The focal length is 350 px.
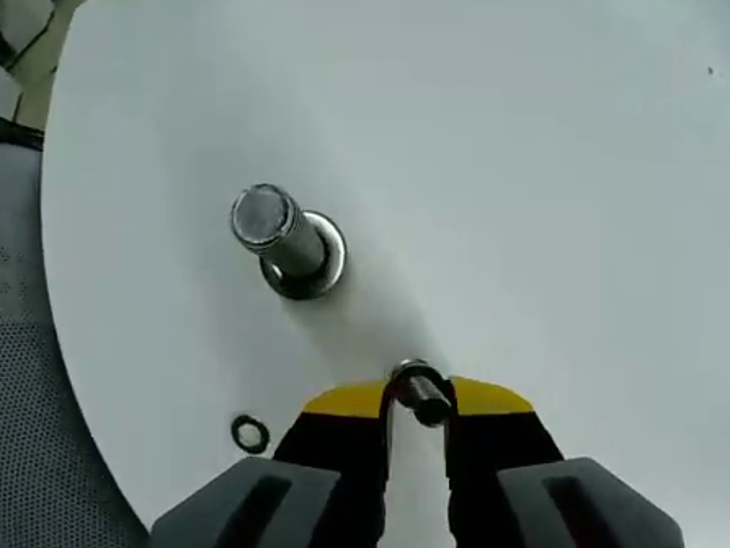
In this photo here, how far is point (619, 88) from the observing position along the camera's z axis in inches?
6.41

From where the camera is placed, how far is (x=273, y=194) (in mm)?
87

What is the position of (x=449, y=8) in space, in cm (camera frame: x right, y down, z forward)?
(5.3, -17.7, 17.7)

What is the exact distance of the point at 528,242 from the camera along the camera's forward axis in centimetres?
14.9

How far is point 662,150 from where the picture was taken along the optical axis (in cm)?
15.4

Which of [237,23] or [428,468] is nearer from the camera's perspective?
[428,468]

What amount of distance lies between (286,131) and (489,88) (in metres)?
0.114

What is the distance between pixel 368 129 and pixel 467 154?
0.051 meters

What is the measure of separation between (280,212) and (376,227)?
0.239ft

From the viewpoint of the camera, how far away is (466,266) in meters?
0.149

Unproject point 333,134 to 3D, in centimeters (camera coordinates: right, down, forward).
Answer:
(-1.7, -6.9, 16.3)

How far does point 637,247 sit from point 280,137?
202mm

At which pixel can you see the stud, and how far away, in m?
[283,237], 0.088 m

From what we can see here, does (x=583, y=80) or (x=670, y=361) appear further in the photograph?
(x=583, y=80)

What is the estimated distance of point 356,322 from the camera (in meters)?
0.147

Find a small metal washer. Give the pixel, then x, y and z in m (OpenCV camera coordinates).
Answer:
(237, 437), at (-0.060, 0.077, 0.141)

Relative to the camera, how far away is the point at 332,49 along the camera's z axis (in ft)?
0.567

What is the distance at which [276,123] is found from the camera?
0.543 ft
